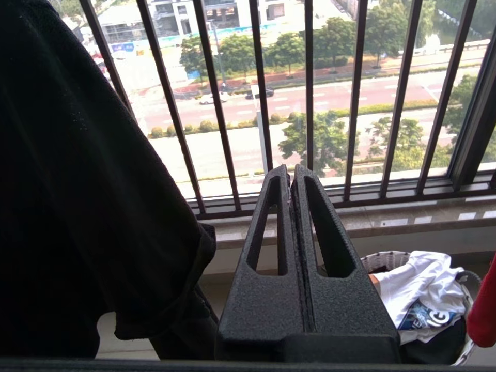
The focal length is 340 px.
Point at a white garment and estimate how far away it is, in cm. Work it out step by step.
Pixel: (421, 293)
Edges: (409, 255), (442, 330)
Apparent size = √((442 − 409)² + (330 − 255)²) = 82 px
Actual size ≈ 21.4 cm
Depth = focal length × actual size ÷ apparent size = 340 × 21.4 ÷ 82 = 88.7 cm
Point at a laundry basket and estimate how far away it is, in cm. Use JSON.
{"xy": [394, 259], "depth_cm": 101.7}
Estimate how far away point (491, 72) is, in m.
0.928
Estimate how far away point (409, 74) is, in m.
0.946
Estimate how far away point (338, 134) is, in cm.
107.3
